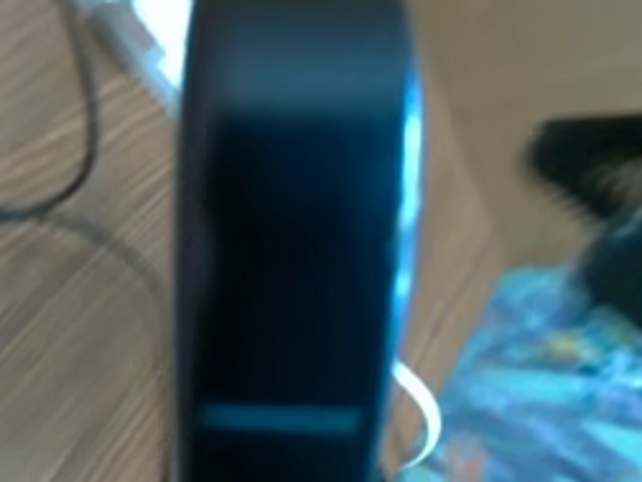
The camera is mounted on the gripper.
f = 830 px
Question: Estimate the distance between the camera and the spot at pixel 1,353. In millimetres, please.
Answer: About 436 millimetres

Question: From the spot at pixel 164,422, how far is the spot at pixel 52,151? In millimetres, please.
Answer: About 188 millimetres

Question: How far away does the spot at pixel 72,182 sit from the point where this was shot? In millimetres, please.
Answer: About 495 millimetres

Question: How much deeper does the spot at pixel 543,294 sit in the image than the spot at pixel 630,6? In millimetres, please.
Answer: About 224 millimetres

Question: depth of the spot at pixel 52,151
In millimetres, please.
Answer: About 485 millimetres

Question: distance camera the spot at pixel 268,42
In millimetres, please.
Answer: About 44 millimetres

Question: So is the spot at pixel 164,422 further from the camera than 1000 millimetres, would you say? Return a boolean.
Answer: False

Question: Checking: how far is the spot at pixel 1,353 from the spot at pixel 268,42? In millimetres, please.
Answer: About 434 millimetres

